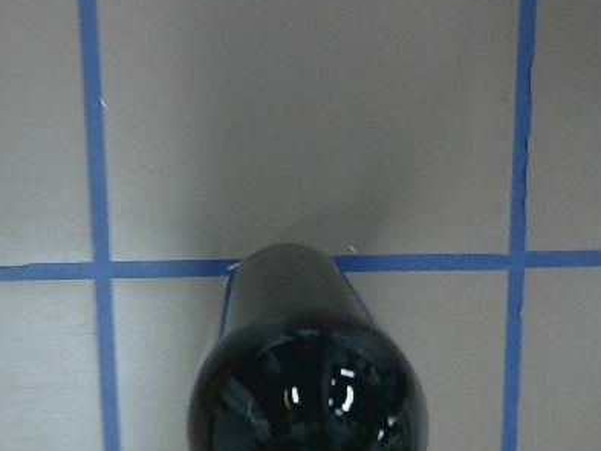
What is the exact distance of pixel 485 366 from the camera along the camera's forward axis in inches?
16.79

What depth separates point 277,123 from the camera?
402mm

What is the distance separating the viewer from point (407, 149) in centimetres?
41.0

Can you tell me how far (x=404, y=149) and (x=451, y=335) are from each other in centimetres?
11.4

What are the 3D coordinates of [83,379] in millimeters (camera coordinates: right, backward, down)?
(-127, -406, 91)

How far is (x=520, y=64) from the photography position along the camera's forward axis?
0.411m

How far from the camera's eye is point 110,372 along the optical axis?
1.335ft

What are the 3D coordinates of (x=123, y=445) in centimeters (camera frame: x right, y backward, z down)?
(-10.6, -41.2, 13.2)

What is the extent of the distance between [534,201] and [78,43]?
27.2cm

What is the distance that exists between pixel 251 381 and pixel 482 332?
0.264 metres

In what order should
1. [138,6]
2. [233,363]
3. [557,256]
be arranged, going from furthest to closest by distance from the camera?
[557,256], [138,6], [233,363]

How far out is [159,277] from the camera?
405 millimetres

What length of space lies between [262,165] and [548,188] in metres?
0.167

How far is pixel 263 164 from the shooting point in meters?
0.404

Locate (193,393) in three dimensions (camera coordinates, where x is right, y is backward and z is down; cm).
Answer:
(-3.1, -20.3, 4.9)

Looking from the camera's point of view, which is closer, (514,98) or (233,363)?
(233,363)

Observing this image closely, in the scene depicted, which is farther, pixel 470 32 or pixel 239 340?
pixel 470 32

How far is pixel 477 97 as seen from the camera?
41.1cm

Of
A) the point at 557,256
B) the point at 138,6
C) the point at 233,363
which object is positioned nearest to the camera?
the point at 233,363

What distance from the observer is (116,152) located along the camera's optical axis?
1.299ft

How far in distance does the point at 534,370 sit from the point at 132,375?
0.242 metres

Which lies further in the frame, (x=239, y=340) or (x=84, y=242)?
(x=84, y=242)

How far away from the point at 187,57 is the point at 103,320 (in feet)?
0.513
